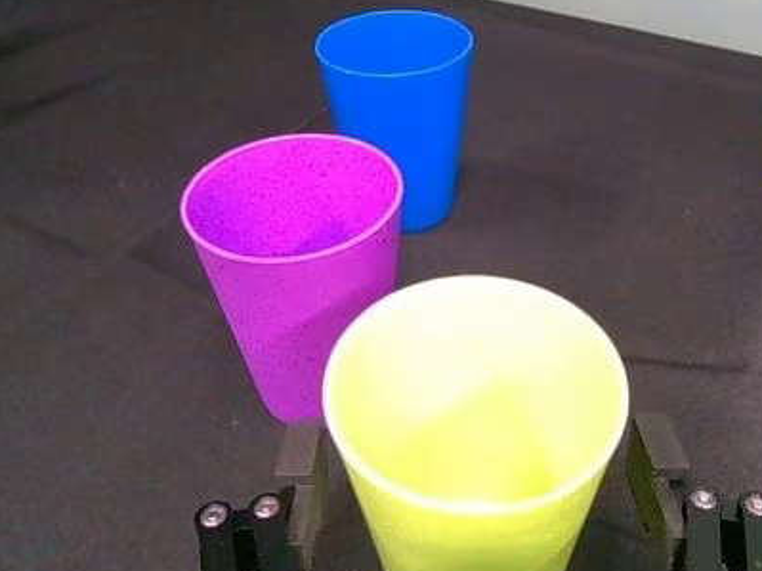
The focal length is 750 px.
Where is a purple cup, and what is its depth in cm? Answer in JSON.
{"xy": [293, 216], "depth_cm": 25.4}
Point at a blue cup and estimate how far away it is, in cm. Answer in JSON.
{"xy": [381, 54], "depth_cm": 33.4}
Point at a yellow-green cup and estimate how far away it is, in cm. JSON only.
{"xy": [480, 396], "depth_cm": 19.2}
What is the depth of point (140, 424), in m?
0.251
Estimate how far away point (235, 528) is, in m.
0.150
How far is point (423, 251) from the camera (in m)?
0.322
